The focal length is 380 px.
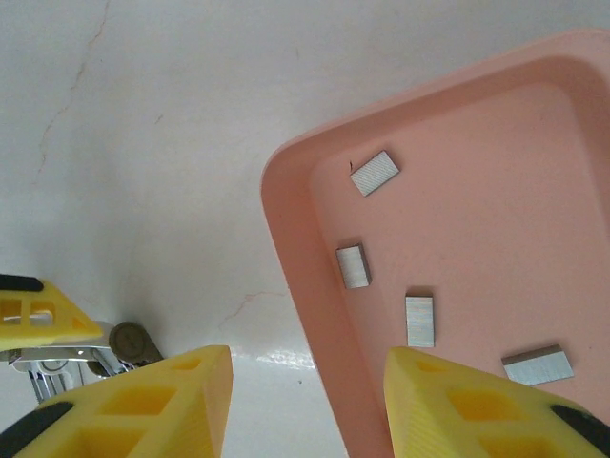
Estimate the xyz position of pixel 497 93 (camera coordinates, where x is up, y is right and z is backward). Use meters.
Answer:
(0.055, 0.079, -0.151)

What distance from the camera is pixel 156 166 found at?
8.42 inches

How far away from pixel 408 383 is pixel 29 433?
65 millimetres

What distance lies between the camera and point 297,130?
18.4cm

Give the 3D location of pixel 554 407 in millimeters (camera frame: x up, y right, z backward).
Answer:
(-30, 42, -62)

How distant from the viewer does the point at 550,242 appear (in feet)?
0.516

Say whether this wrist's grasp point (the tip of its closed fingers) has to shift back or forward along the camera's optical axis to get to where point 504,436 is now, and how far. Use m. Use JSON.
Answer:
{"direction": "back", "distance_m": 0.037}

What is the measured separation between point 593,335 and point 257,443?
18.7 cm

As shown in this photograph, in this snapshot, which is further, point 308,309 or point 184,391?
point 308,309

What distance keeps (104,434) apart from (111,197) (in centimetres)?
19.7

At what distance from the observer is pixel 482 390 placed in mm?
70

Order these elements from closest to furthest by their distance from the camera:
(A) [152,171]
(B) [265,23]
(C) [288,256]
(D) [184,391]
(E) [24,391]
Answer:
(D) [184,391] < (C) [288,256] < (B) [265,23] < (A) [152,171] < (E) [24,391]

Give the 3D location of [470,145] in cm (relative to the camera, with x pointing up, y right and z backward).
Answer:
(3.6, 7.2, -16.0)

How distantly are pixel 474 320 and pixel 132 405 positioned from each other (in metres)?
0.152

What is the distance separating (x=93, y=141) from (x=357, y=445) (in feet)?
0.722

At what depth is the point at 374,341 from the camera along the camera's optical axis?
0.623 ft

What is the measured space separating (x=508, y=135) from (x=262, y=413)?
7.74 inches

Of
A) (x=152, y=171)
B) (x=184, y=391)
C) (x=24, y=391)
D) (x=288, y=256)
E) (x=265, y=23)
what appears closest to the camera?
(x=184, y=391)

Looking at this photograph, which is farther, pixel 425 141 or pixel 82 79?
pixel 82 79

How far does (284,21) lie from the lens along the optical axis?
17.7 cm

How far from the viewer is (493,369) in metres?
0.174

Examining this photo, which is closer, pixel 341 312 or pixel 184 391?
pixel 184 391

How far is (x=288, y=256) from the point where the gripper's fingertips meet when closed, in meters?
0.065

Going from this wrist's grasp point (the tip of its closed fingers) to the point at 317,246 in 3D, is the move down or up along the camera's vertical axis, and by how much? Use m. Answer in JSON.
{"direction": "up", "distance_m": 0.025}

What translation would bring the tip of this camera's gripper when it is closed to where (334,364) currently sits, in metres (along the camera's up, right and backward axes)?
(-0.026, 0.012, -0.070)

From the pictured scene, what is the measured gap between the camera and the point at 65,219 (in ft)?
0.800

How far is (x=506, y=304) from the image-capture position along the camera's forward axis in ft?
0.548
